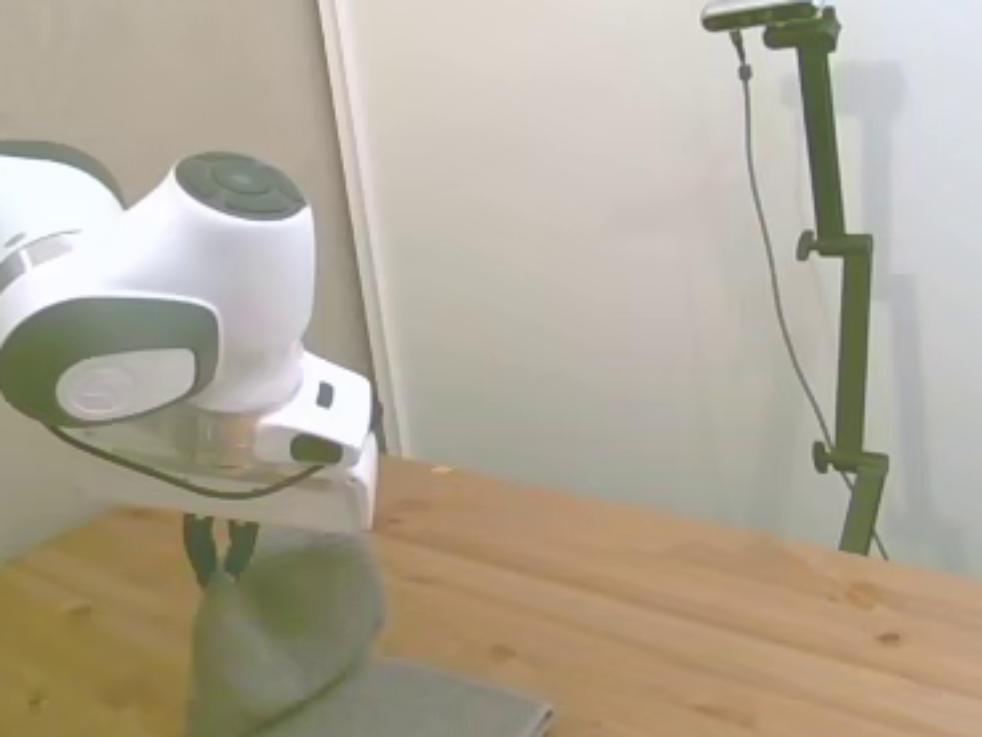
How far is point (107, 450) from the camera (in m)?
0.657
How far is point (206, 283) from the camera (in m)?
0.536
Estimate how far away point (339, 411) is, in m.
0.641
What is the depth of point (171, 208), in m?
0.529
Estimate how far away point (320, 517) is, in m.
0.689
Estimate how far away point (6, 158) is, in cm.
58.1
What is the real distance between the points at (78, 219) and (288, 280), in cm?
11.5
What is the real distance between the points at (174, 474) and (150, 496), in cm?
2.7
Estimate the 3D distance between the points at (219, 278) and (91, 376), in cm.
8.0
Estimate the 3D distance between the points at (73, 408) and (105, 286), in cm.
6.5
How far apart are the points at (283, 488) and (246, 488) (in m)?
0.024
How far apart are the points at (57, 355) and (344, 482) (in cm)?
22.3
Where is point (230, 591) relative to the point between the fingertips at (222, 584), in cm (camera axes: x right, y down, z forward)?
0.8, 0.3, -1.1
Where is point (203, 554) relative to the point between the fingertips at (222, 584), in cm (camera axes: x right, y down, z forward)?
-0.6, -2.9, -3.6
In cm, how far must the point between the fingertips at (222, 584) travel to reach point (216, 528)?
7.5
